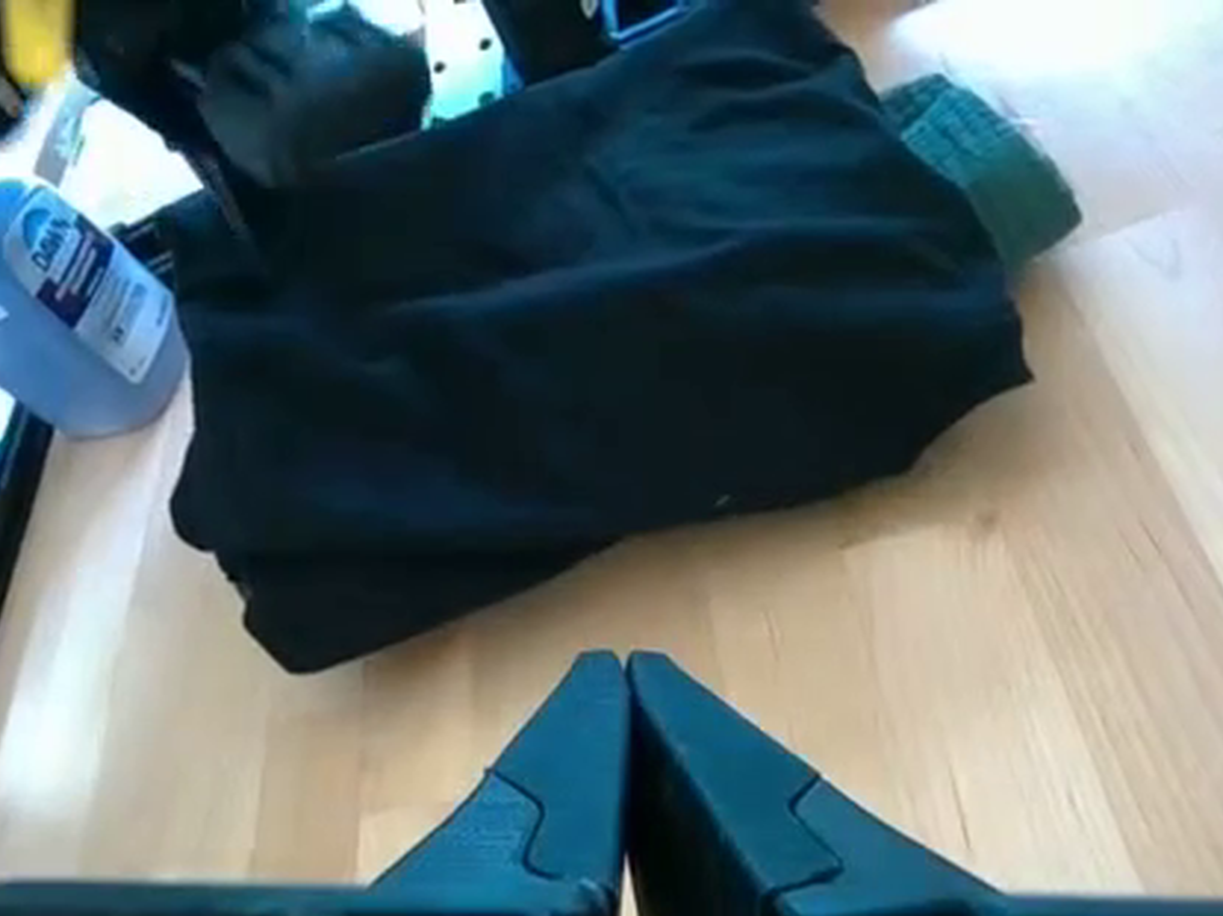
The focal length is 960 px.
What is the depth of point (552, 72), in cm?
47.4
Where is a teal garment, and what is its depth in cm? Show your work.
Position in the image: (962, 136)
Endpoints: (956, 181), (1017, 131)
Span in pixels = sqrt((1017 - 956)^2 + (181 - 131)^2) = 79 px
Physical span ≈ 2.6 cm
Distance from the camera = focal length * physical span / span in pixels = 960 * 2.6 / 79 = 31.6 cm
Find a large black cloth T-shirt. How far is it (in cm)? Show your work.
Position in the image: (623, 313)
Endpoints: (184, 472), (947, 183)
Span in pixels = sqrt((947 - 184)^2 + (472 - 183)^2) = 816 px
Physical span ≈ 27.4 cm
Distance from the camera = focal length * physical span / span in pixels = 960 * 27.4 / 816 = 32.2 cm
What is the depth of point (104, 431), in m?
0.553
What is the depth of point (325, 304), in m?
0.342
